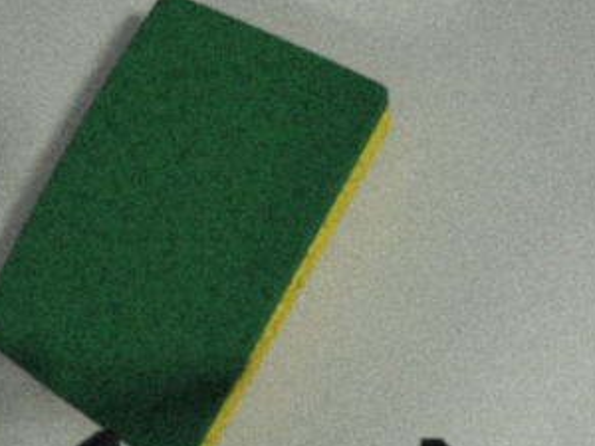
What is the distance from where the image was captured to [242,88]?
0.515 ft

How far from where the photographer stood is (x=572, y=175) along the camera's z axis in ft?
0.55

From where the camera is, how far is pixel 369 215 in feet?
0.57

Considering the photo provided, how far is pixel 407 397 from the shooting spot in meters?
0.16

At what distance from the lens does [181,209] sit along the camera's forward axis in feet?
0.51

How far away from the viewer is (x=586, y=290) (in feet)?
0.53

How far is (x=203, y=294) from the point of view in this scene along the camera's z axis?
5.90 inches

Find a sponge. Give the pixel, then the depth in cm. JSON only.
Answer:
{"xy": [183, 226], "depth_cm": 15.3}
